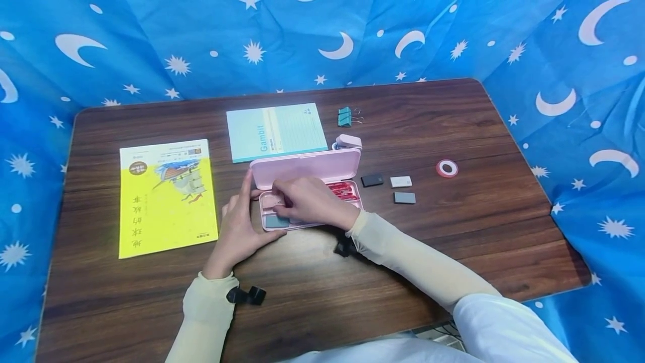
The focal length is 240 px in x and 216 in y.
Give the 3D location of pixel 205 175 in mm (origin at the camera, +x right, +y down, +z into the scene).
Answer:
(-231, -13, 493)

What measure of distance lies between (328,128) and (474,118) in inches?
15.14

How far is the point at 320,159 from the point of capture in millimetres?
452

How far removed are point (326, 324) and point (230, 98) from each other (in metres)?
0.58

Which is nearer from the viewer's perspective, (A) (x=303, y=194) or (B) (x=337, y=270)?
(A) (x=303, y=194)

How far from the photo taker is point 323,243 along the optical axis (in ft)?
1.55

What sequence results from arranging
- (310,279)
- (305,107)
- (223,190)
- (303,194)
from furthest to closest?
(305,107)
(223,190)
(310,279)
(303,194)

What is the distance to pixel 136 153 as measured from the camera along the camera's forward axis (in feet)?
1.62

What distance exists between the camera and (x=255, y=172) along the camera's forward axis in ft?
1.44

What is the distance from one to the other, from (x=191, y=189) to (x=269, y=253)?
0.686 ft

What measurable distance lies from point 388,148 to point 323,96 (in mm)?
222

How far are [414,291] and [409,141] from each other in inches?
14.08

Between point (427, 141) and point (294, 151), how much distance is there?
0.32 metres

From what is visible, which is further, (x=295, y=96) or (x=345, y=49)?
(x=295, y=96)

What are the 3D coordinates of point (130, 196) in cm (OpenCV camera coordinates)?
(-36.4, 3.3, 46.6)

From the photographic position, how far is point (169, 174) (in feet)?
1.60

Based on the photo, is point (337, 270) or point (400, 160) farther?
point (400, 160)

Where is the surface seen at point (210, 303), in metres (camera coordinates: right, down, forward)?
(-0.162, 0.203, 0.361)

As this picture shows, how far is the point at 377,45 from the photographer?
0.51 metres

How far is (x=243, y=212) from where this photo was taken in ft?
1.36

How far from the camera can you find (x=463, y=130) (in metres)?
0.60

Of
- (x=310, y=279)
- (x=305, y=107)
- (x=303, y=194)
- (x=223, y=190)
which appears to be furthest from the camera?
(x=305, y=107)

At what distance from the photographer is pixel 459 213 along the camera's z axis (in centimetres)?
51.0
